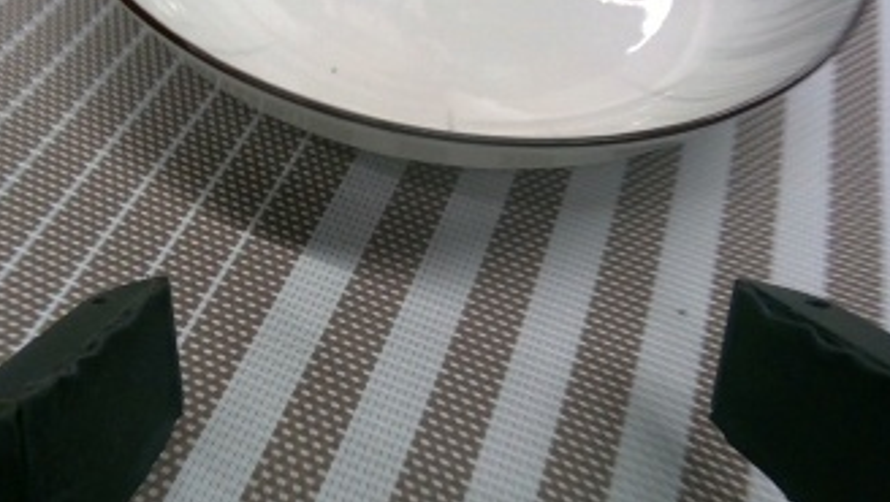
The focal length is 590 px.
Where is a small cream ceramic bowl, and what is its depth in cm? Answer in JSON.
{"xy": [476, 55], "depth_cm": 13.8}
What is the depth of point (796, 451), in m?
0.074
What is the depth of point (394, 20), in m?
0.142
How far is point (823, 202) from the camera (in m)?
0.131
